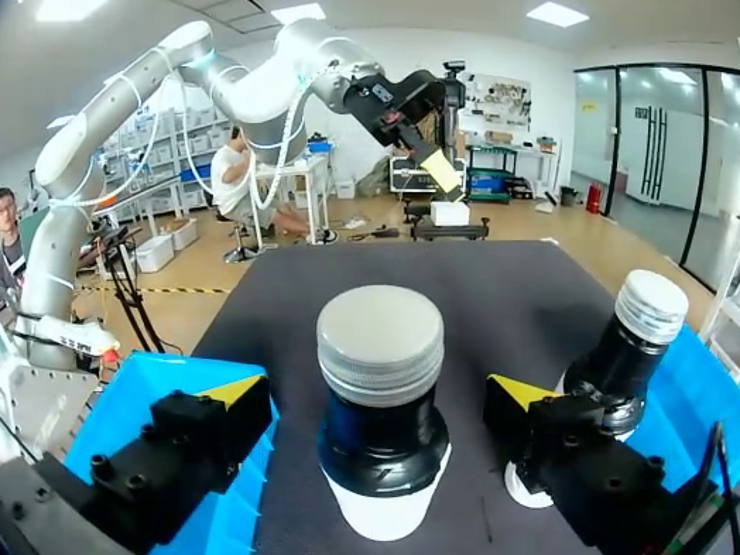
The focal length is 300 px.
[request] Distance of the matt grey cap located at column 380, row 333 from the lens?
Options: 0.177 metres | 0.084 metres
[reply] 0.084 metres
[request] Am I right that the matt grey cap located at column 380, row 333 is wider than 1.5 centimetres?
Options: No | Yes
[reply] Yes
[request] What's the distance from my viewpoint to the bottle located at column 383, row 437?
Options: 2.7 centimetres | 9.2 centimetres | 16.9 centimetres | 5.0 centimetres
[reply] 9.2 centimetres
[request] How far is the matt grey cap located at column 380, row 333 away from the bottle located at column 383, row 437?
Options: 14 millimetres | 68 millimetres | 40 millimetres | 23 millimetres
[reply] 40 millimetres
